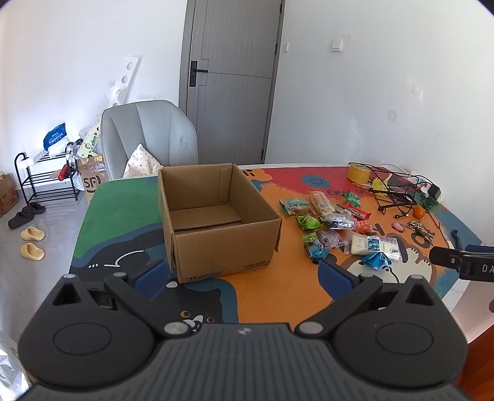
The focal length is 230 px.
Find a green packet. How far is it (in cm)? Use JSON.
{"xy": [307, 223], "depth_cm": 43.4}
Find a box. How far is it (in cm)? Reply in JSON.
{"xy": [228, 237], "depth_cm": 28.8}
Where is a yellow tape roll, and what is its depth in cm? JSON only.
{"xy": [359, 173], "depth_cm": 68.3}
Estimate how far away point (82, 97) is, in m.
1.380
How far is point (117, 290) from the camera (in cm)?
7.6
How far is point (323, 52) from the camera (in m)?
1.209
